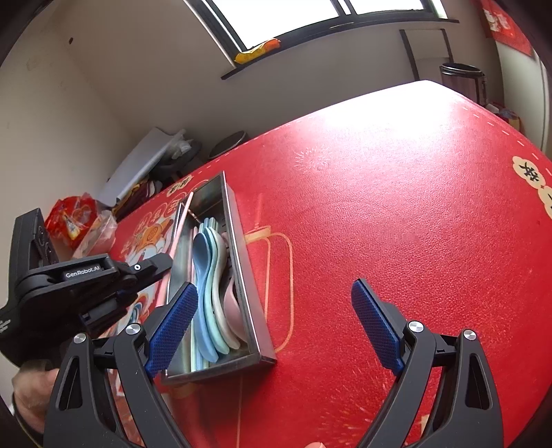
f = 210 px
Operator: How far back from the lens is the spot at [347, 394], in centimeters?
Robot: 10.2 cm
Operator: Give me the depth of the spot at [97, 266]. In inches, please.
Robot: 4.4 in
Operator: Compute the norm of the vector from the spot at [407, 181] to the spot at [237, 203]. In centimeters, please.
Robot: 23.4 cm
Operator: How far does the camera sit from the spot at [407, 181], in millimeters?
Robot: 187 mm
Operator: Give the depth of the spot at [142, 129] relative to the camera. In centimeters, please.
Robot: 111.8 cm
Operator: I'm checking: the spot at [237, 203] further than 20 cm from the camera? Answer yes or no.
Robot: yes
